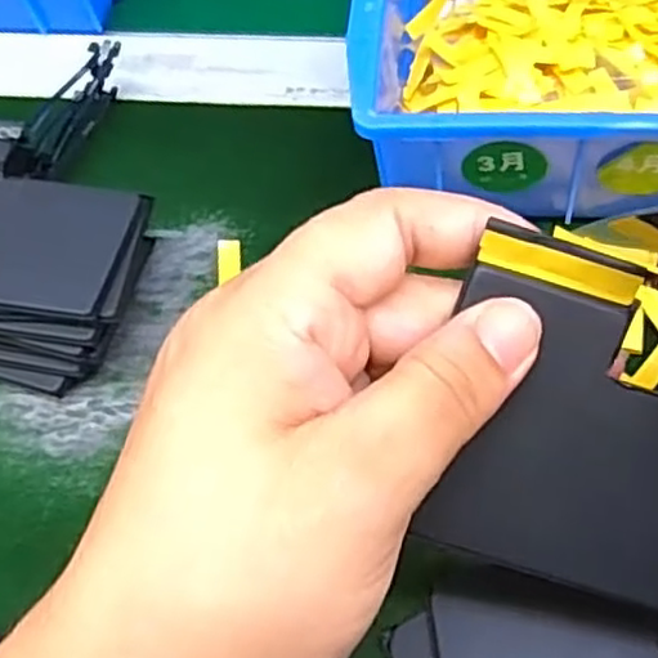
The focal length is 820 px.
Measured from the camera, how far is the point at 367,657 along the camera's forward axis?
24.0 cm

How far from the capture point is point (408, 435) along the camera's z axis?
14.6 centimetres

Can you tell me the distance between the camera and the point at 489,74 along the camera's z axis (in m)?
0.294

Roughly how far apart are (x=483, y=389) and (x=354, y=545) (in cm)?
3.9

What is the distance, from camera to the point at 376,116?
25.1 centimetres

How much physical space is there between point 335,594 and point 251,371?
0.039 meters

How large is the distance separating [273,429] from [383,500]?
2.2 centimetres

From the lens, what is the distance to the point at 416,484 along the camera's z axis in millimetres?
147

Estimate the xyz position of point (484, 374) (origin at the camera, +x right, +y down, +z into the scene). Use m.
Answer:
(0.031, 0.009, 0.159)

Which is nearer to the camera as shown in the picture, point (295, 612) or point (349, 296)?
point (295, 612)

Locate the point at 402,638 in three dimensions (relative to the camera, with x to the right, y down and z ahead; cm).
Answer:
(2.1, 8.4, 23.8)

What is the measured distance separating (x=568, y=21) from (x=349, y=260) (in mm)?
191

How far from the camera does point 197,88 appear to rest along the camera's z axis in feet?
1.140

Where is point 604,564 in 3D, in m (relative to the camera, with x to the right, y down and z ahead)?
(0.062, 0.053, 0.185)

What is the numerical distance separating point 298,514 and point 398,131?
0.149m

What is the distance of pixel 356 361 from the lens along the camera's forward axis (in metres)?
0.163

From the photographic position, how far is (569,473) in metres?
0.180

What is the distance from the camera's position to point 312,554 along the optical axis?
0.139 m

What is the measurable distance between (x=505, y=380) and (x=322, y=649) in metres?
0.058
